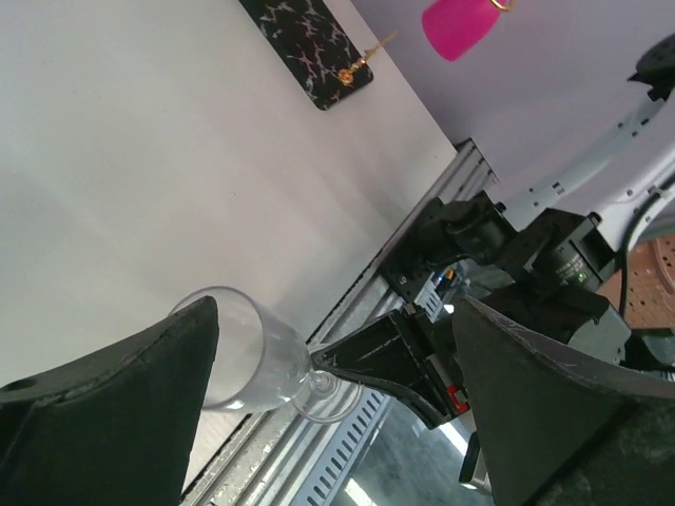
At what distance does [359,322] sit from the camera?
51.9 cm

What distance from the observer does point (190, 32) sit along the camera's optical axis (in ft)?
1.617

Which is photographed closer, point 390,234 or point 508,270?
point 508,270

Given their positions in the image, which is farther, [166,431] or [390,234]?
[390,234]

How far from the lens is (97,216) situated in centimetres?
37.2

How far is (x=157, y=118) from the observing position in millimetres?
435

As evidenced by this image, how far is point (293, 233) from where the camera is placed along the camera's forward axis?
49.7cm

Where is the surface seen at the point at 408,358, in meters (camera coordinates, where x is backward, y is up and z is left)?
(-0.341, -0.088, -0.057)

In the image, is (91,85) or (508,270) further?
(91,85)

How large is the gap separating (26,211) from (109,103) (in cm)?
13.7

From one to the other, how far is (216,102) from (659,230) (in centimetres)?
74.7

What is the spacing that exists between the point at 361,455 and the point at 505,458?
402mm

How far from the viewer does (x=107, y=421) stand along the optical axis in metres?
0.076

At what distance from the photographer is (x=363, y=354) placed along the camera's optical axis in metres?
0.352

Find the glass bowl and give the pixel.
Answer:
[248,359]

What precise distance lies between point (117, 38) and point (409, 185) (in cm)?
43.4

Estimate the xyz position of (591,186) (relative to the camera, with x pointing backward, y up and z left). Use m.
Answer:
(-0.382, 0.064, -0.235)

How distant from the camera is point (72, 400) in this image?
0.218ft
